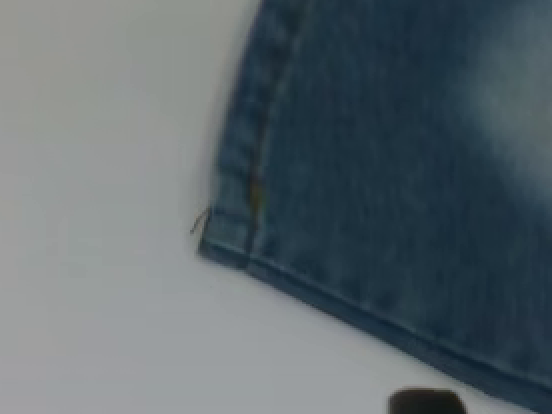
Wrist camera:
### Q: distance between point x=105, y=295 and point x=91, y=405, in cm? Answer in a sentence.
Taking depth into account, point x=105, y=295 and point x=91, y=405 are 3.7cm apart.

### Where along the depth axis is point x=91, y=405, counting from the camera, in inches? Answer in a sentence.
The estimated depth of point x=91, y=405 from the camera is 15.7in.

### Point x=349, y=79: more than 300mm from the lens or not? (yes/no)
Yes.

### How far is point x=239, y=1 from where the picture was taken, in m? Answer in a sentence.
In camera coordinates, point x=239, y=1 has a depth of 0.452m.

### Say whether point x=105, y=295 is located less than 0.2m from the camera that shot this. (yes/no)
No.

